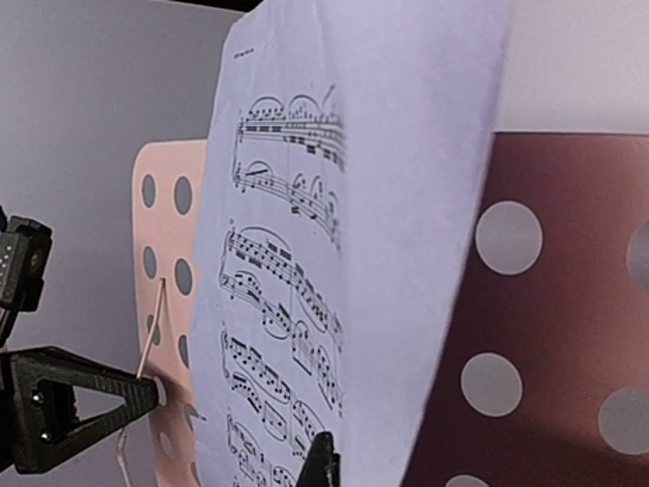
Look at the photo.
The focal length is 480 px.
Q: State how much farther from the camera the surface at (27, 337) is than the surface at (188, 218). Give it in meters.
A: 0.370 m, approximately.
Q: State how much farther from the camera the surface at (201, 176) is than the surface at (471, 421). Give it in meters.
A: 0.079 m, approximately.
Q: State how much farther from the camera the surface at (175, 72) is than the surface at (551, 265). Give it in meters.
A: 0.586 m, approximately.
